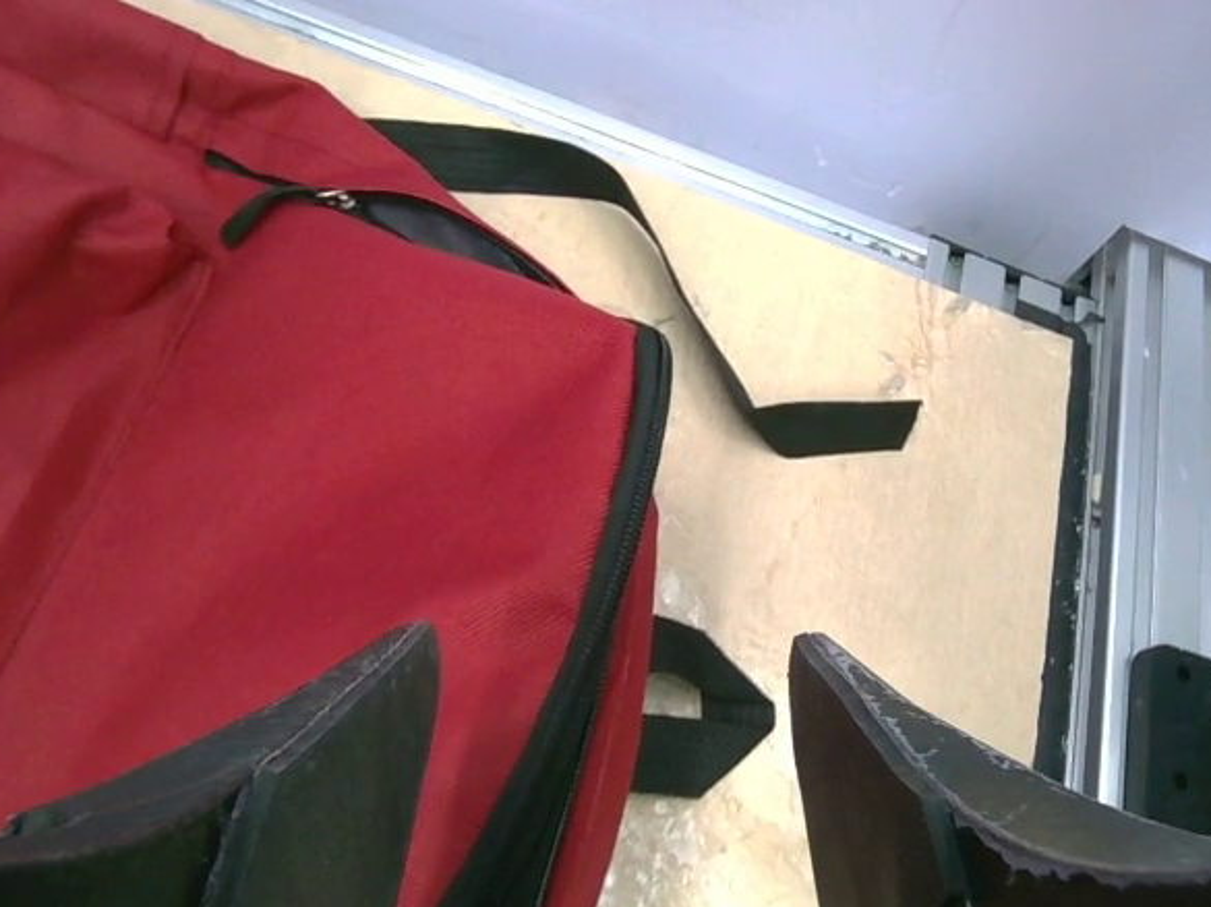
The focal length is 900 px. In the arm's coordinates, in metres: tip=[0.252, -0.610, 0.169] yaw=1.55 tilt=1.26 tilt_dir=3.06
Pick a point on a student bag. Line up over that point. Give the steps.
Student bag: at (79, 415)
Going straight down, the gripper lands at: (583, 696)
Offset right in the picture: about -0.145 m
Offset up in the picture: about 0.091 m
Picture right, in the arm's axes = (cos(yaw), sin(yaw)) = (cos(1.55), sin(1.55)) = (0.021, 1.000)
Picture up, in the arm's axes = (-sin(yaw), cos(yaw)) = (-1.000, 0.021)
Move = offset right * picture right + offset up * picture up = -0.145 * (0.021, 1.000) + 0.091 * (-1.000, 0.021) = (-0.094, -0.143) m
Goal = tip + move = (0.252, -0.610) + (-0.094, -0.143) = (0.158, -0.753) m
Length of the move = sqrt((-0.094)^2 + (-0.143)^2) = 0.171 m
Lined up to begin with (within 0.02 m)? 0.171 >= 0.02, so no
